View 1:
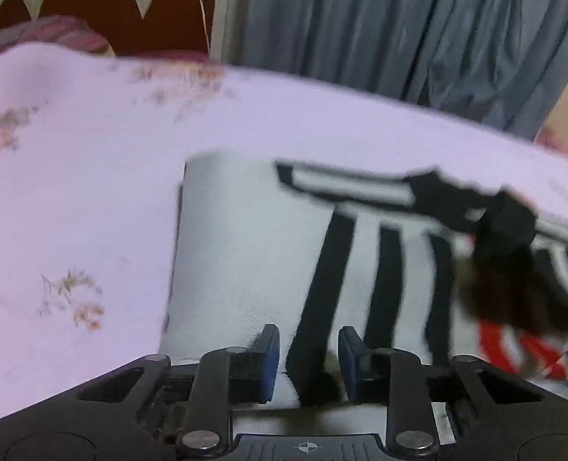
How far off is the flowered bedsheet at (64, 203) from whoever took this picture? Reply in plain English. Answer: I'd estimate 247 millimetres.
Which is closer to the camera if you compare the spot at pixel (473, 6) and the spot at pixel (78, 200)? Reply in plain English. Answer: The spot at pixel (78, 200) is nearer the lens.
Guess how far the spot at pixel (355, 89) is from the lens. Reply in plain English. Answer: Looks like 1497 millimetres.
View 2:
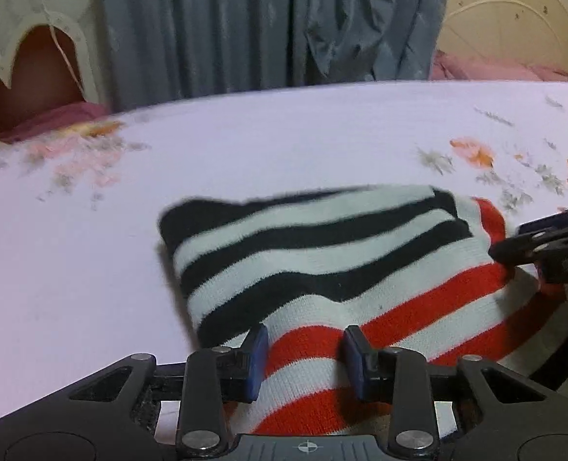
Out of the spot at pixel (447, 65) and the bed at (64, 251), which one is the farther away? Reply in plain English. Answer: It's the spot at pixel (447, 65).
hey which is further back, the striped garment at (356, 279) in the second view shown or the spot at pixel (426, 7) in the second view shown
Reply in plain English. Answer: The spot at pixel (426, 7) in the second view shown is the farther one.
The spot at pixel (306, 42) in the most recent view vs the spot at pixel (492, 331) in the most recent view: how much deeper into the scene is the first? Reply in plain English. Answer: 1236 millimetres.
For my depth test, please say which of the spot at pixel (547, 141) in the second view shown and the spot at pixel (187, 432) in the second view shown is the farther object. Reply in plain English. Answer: The spot at pixel (547, 141) in the second view shown is further.
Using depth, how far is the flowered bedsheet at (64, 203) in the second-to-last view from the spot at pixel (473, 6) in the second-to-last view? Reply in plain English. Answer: That's roughly 1613 millimetres.
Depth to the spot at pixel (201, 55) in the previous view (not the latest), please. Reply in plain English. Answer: I'd estimate 1484 millimetres.
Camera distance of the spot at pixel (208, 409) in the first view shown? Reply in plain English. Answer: Estimated at 71 millimetres.
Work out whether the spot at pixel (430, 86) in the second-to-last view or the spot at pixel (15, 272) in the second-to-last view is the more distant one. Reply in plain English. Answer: The spot at pixel (430, 86) in the second-to-last view is further.
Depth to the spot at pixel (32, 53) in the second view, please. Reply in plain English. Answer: 1107 millimetres from the camera.
